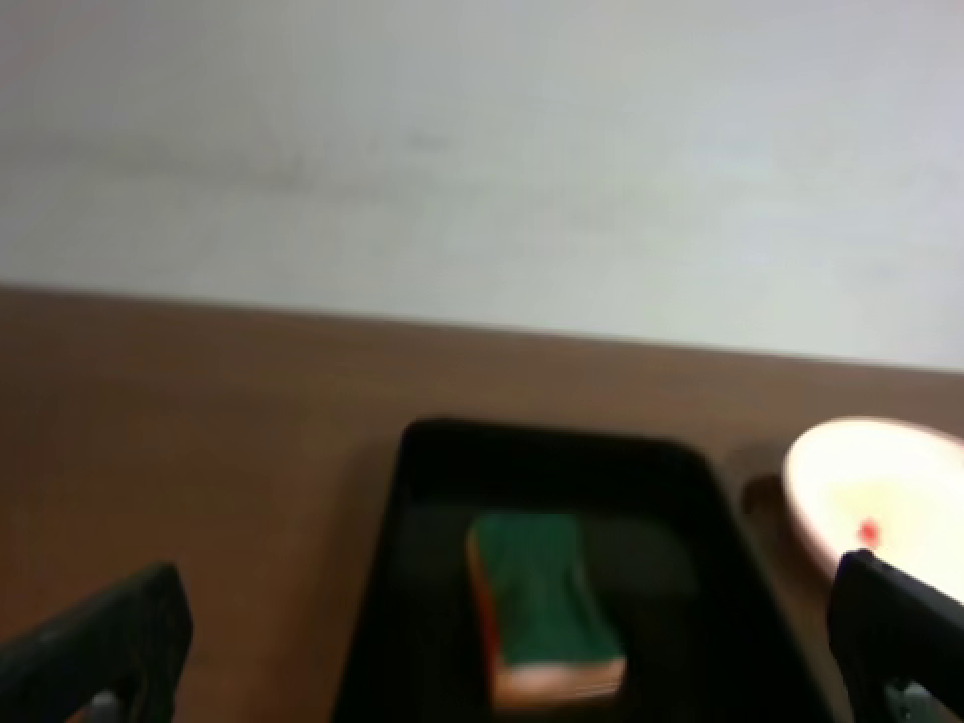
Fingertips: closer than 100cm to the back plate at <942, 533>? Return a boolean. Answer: True
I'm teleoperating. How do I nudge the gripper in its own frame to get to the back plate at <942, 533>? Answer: 27.3cm to the right, 20.8cm down, 25.3cm forward
